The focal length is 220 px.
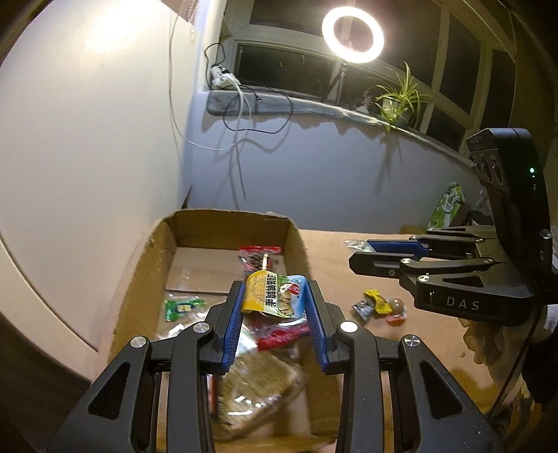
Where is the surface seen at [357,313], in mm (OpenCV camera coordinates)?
(105, 106, 240)

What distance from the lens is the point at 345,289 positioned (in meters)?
0.276

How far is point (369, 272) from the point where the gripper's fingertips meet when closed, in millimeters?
75

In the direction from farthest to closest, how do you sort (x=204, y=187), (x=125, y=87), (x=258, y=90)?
(x=204, y=187), (x=258, y=90), (x=125, y=87)

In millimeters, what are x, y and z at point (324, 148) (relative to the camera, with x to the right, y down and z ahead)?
(172, -277, 677)

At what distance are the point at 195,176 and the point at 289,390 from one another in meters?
0.701

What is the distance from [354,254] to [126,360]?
0.518ft

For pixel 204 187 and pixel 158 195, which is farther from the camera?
pixel 204 187

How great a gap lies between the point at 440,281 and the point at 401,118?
31.09 inches

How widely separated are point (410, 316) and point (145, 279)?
13.56 inches

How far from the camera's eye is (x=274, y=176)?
2.379 ft

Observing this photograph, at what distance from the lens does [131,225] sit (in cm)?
28.4

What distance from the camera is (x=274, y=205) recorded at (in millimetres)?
795

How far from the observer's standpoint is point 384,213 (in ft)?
2.850

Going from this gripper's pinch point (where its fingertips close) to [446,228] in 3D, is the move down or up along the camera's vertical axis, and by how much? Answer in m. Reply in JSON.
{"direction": "up", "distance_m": 0.036}

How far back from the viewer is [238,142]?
640mm

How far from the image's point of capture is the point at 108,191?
206mm

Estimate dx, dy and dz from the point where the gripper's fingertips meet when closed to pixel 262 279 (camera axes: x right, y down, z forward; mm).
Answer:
(-6, -7, -15)

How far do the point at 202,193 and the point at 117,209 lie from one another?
1.690ft

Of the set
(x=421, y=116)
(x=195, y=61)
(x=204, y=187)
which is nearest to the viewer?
(x=195, y=61)

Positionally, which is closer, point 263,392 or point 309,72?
point 263,392

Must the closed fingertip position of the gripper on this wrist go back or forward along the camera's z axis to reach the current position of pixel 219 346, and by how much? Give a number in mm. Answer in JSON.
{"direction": "back", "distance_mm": 64}

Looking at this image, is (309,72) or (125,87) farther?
(309,72)

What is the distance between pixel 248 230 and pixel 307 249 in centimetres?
10.1

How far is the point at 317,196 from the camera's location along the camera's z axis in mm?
787

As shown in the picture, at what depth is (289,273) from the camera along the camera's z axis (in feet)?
0.866

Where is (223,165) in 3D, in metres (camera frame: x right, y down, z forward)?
(-0.172, -0.216, 0.683)
